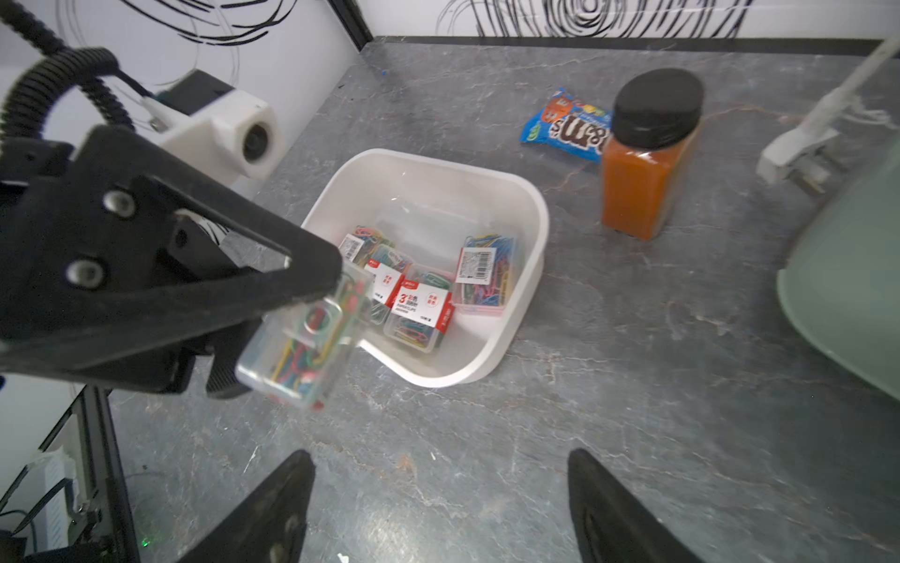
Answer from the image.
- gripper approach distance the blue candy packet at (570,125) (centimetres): 25.9
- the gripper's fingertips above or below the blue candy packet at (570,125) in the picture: below
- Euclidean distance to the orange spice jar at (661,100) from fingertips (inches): 7.8
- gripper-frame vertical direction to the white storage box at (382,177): up
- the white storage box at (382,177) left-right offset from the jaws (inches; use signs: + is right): -2.6
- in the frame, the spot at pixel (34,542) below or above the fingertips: below
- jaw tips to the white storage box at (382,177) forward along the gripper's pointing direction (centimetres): 29.5
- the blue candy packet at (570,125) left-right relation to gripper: right
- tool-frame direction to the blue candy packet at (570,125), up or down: up
